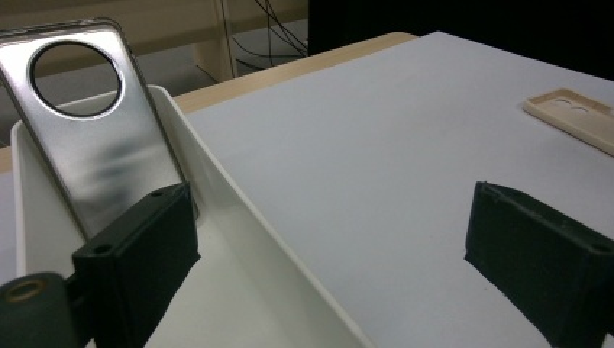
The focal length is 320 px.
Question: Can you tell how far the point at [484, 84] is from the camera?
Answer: 45.3 cm

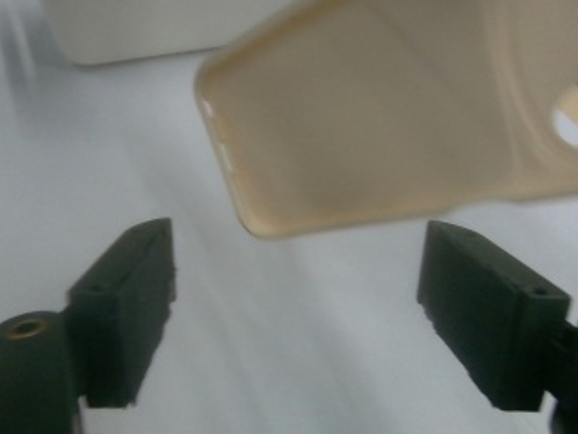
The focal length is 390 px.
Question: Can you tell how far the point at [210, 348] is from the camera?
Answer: 19.4 cm

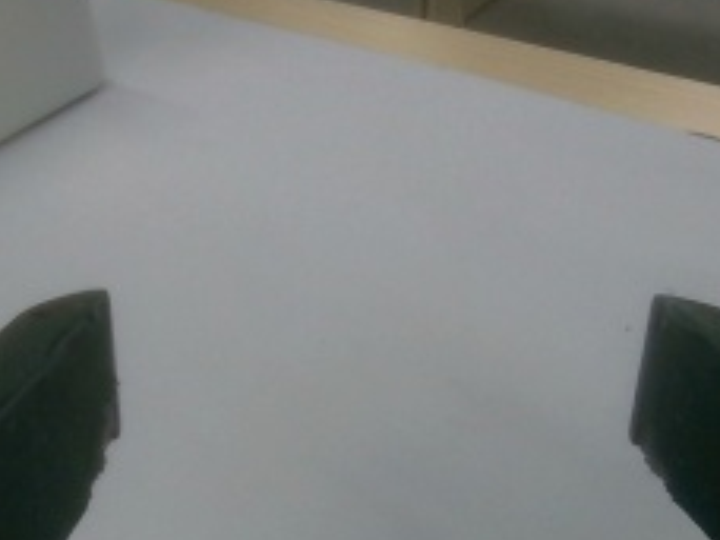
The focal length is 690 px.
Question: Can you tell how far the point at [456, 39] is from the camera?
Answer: 51.0 cm

